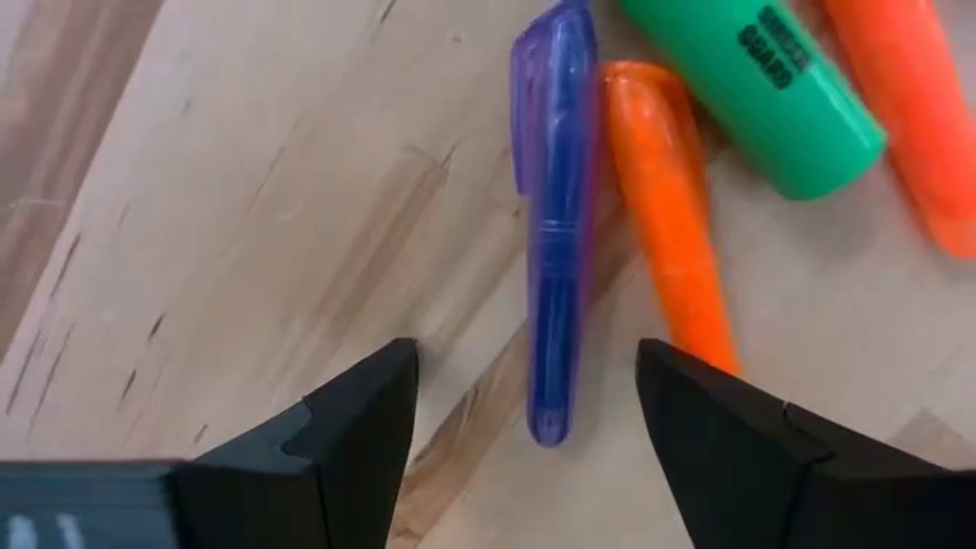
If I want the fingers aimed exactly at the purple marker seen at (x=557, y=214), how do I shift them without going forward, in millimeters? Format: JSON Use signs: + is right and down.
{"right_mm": 1, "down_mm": -36}
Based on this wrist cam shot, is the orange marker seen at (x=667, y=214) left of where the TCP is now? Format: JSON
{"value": false}
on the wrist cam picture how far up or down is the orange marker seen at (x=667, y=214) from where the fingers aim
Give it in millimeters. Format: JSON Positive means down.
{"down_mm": -36}
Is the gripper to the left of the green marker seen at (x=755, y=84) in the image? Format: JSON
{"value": true}
